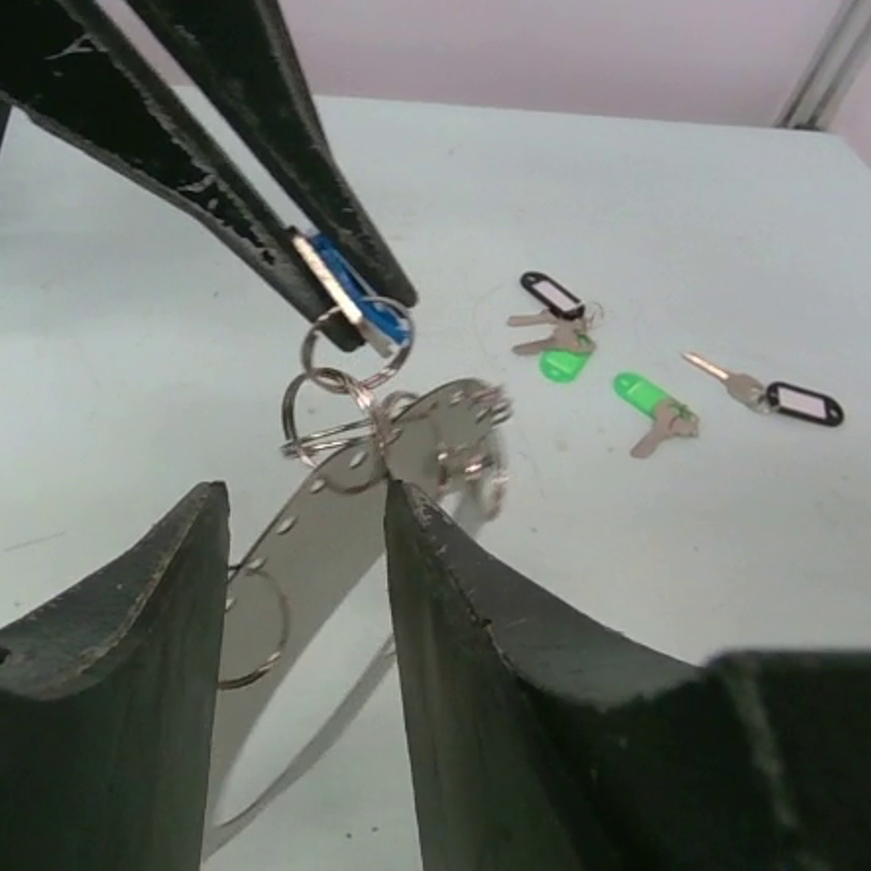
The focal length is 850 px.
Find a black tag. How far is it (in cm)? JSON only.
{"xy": [791, 400], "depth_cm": 49.6}
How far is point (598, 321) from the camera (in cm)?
53.0
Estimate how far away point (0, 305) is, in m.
0.48
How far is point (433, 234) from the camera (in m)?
0.57
